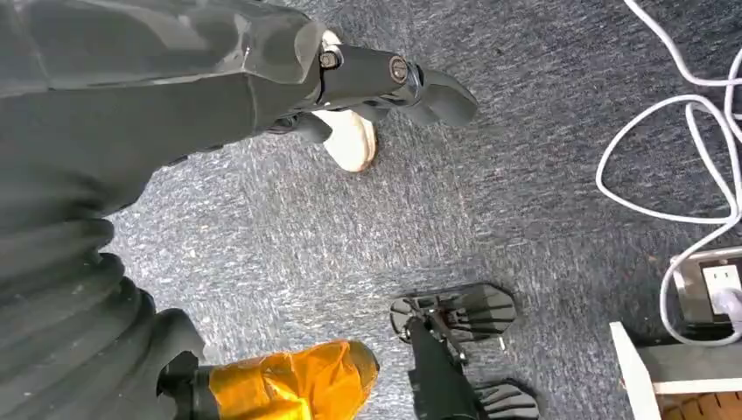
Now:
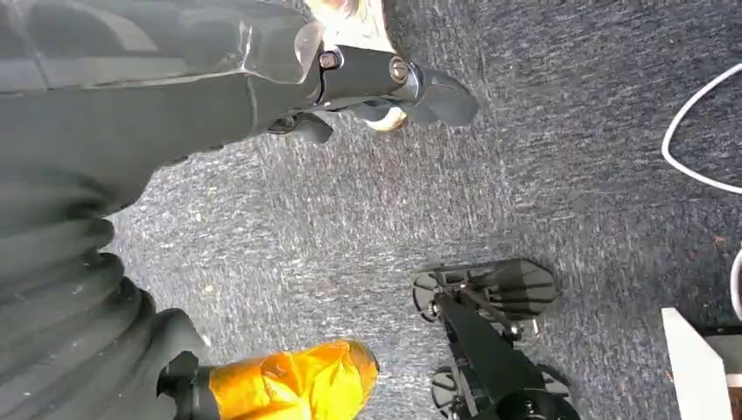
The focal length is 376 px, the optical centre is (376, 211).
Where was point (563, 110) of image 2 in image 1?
[510, 148]
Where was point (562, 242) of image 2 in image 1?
[519, 266]
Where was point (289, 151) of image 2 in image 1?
[271, 191]
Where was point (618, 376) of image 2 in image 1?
[578, 386]
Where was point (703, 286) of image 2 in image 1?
[643, 301]
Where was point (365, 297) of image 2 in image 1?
[349, 323]
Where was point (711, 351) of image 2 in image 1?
[641, 362]
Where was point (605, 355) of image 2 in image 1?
[565, 367]
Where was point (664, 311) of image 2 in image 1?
[612, 325]
